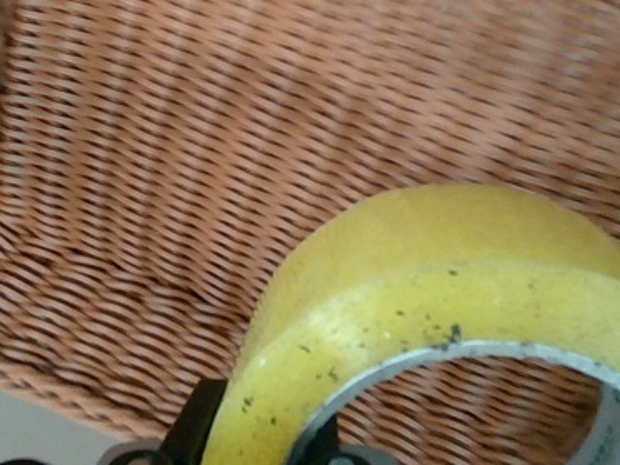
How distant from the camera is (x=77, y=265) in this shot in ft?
0.938

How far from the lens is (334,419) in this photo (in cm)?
13.7

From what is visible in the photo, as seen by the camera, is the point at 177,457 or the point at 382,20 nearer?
the point at 177,457

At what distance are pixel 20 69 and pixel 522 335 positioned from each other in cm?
23.1

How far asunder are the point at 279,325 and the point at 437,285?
0.030 metres

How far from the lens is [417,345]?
0.367 ft

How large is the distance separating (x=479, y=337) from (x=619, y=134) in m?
0.153

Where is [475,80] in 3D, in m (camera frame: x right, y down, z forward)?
(0.060, -0.055, 0.231)

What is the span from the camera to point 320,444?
0.130 metres

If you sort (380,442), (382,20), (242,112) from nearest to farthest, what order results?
(382,20)
(242,112)
(380,442)

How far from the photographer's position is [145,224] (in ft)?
0.913

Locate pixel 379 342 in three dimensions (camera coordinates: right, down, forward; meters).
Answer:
(0.012, 0.019, 0.112)

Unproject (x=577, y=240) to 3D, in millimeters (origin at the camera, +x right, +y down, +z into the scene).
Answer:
(50, 1, 121)

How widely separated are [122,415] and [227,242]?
80 millimetres

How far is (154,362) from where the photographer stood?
0.878ft

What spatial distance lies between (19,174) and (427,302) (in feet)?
0.745

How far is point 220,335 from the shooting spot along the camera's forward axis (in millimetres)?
281

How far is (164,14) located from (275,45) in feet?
0.147

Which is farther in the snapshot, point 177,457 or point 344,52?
point 344,52

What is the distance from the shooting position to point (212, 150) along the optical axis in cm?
26.1

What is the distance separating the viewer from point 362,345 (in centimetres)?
11.3

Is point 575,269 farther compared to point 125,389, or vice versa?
point 125,389

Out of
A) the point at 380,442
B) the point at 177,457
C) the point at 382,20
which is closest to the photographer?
the point at 177,457
